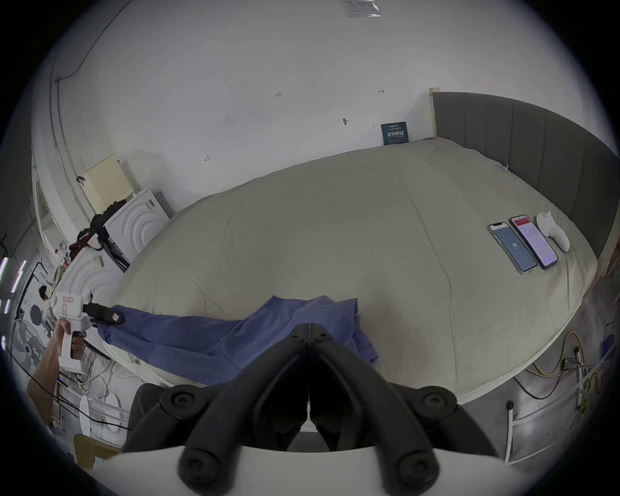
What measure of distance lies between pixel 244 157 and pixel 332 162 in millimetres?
631

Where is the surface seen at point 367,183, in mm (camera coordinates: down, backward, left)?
(-214, -569, -193)

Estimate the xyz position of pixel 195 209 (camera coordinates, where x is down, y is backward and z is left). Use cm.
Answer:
(-25.5, -105.0, 76.2)

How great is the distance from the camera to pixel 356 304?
27.1cm

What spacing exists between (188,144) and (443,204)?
152.4 cm

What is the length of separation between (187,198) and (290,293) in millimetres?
1485

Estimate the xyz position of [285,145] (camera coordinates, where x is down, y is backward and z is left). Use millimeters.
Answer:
(-656, -1050, 157)

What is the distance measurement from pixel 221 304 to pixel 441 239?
49.7 cm

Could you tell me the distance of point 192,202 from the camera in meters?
1.330

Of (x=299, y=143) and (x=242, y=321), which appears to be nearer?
(x=242, y=321)

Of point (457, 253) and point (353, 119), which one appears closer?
point (457, 253)

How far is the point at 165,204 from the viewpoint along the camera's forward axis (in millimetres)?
1333

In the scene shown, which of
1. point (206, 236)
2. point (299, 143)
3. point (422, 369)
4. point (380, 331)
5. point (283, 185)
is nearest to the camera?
point (422, 369)

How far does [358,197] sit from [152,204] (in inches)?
61.91

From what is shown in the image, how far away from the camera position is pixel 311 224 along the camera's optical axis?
483 millimetres

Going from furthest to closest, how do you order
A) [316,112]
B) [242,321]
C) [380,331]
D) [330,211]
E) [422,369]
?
[316,112], [330,211], [242,321], [380,331], [422,369]

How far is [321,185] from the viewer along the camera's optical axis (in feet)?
2.172

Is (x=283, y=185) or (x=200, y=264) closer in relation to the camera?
(x=200, y=264)

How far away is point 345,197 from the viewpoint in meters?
0.541

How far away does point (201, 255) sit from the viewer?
1.813 feet

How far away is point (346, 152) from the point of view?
0.991 m

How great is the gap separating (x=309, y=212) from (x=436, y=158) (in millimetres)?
599

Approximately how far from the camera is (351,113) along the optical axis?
0.897 metres
